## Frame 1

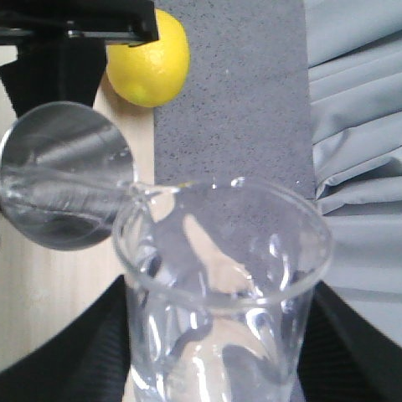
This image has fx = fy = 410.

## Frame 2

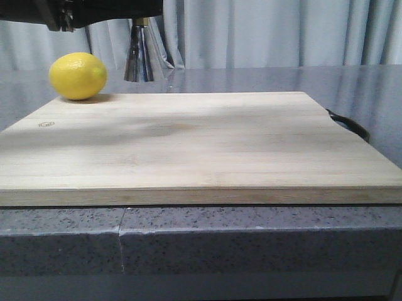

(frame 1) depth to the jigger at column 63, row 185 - 14.3 cm
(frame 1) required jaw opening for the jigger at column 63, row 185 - 4.4 cm
